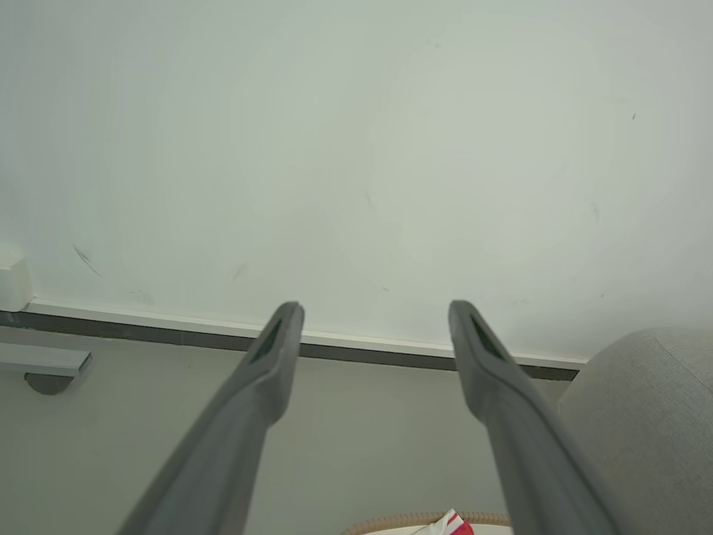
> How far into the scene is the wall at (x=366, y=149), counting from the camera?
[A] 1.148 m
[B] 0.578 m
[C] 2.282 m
B
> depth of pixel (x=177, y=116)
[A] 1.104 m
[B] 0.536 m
B
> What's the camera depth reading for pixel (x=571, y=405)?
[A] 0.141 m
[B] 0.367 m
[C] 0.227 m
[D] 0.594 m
D
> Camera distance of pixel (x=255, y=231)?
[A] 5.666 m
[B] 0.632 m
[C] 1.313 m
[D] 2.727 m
B
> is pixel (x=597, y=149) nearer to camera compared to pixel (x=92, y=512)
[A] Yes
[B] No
B
